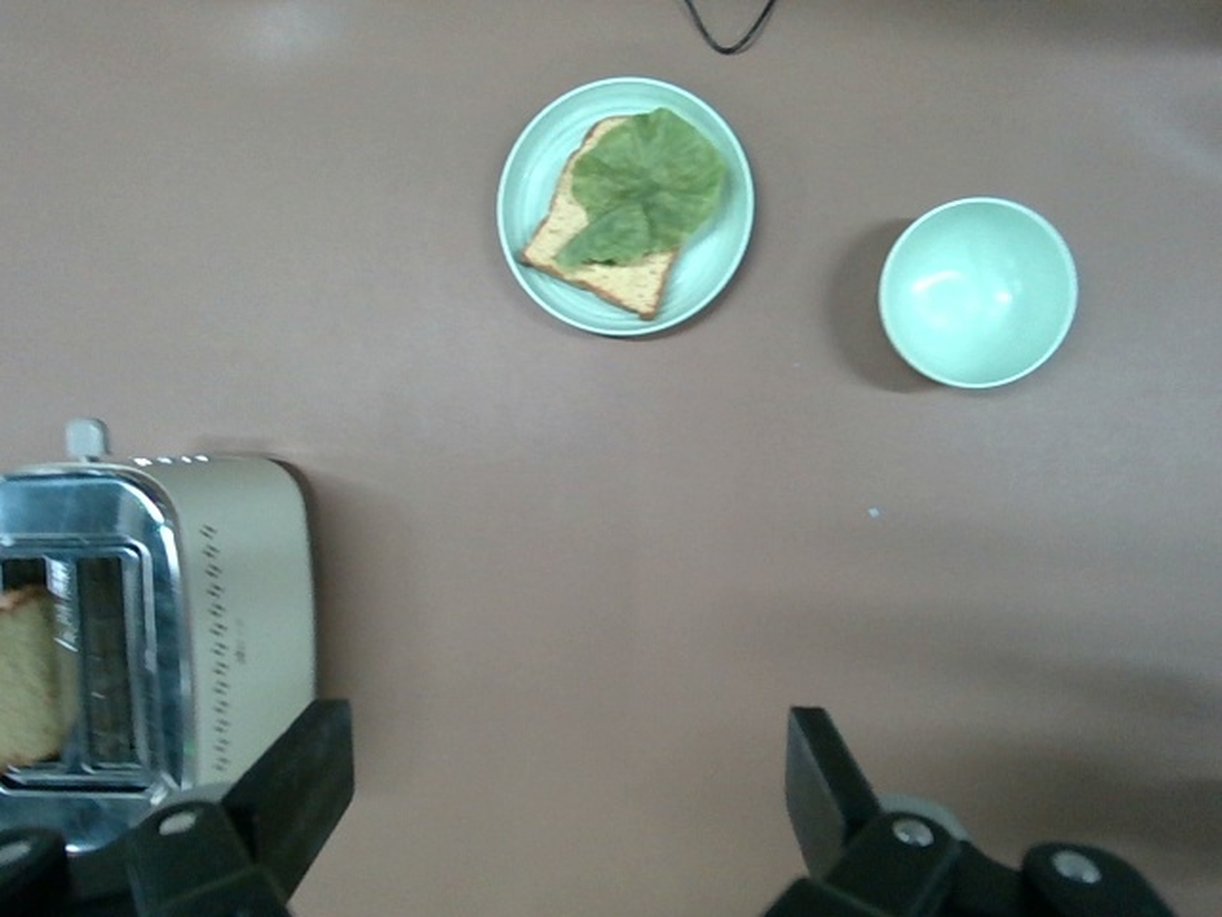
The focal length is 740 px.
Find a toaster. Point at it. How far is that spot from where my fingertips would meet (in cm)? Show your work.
Where the fingertips would meet: at (570, 746), depth ≈ 16.4 cm
Toaster: at (172, 558), depth ≈ 46.1 cm
Forward = object depth - fingertip depth = 46.1 - 16.4 = 29.7 cm
Right of the fingertips ≈ -26.8 cm
Down from the fingertips ≈ -0.5 cm
Total distance = √(forward² + right² + down²) = √(29.7² + (-26.8)² + (-0.5)²) = 40.0 cm
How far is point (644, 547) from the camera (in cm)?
61.2
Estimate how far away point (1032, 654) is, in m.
0.587
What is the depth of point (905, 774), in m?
0.600
